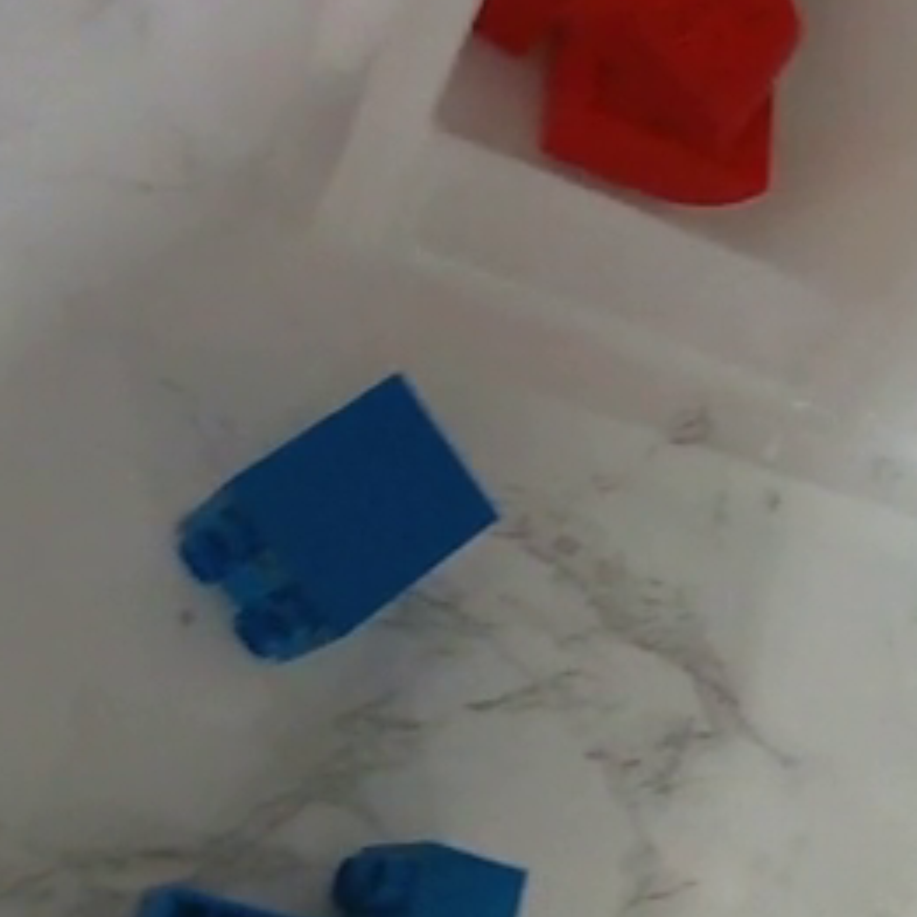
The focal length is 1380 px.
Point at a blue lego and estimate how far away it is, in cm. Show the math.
Location: (355, 509)
Edge pixels: (229, 597), (449, 448)
Size in pixels = √((449 − 229)² + (597 − 448)²) = 266 px
Physical size ≈ 4.7 cm
Distance from the camera = focal length × physical size ÷ size in pixels = 1380 × 4.7 ÷ 266 = 24.4 cm
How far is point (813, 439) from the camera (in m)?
0.331
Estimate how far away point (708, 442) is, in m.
0.314
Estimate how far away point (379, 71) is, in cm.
22.7
